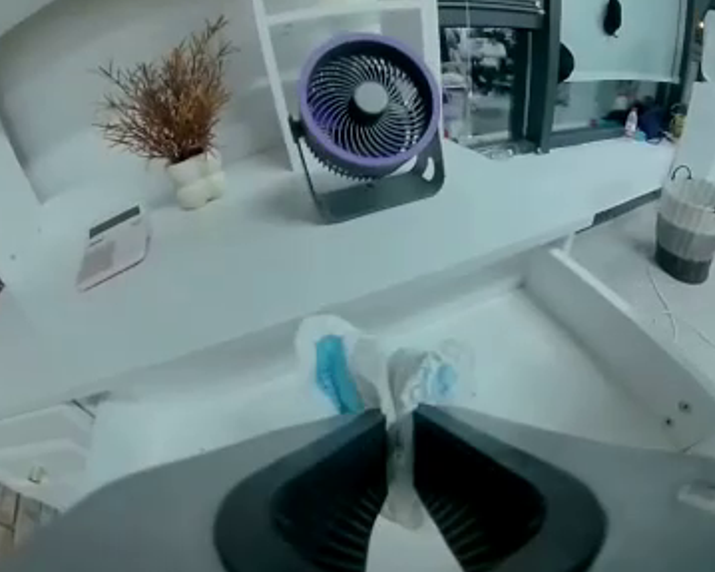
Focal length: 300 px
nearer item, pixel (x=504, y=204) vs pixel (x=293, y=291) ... pixel (x=293, y=291)
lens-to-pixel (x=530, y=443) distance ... 7 cm
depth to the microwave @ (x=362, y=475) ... microwave not visible
